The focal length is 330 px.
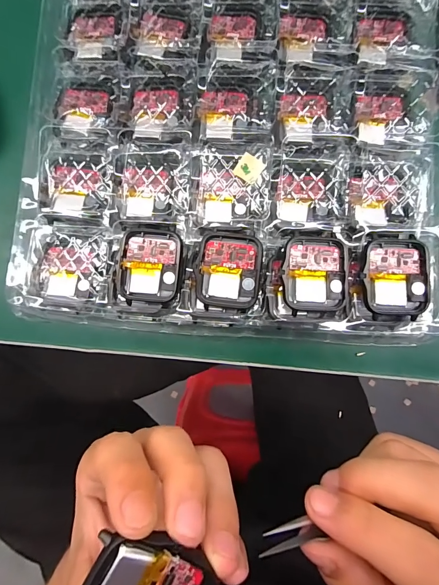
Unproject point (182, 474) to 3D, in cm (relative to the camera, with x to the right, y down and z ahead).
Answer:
(-1.4, 7.1, 14.0)

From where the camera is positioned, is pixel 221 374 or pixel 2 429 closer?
pixel 2 429

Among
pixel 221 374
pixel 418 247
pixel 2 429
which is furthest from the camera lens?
pixel 221 374

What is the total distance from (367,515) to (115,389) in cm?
28.9

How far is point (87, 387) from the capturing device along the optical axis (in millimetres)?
361

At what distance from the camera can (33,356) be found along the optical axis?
33.7cm

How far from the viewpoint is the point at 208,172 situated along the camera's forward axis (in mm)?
204

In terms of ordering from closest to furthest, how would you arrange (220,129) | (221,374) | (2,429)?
(220,129)
(2,429)
(221,374)

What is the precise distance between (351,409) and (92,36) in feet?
1.431

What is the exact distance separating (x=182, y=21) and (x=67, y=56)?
8.2cm

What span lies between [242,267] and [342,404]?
0.892 ft

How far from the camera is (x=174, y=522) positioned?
12.9cm

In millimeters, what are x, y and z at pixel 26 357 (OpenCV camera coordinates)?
(-183, 59, 334)

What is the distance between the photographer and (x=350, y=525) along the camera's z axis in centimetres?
13.2

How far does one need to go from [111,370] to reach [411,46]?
378 millimetres

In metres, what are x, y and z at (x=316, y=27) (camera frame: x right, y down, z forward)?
(0.066, -0.180, 0.207)

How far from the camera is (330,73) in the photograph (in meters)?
0.192

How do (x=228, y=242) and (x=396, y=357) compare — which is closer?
(x=228, y=242)

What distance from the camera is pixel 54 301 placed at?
21.1 cm

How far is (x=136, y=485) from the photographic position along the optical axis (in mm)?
132

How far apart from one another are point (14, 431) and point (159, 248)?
0.262 meters

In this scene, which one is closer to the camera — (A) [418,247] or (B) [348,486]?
(B) [348,486]

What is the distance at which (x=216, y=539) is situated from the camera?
13.6 cm
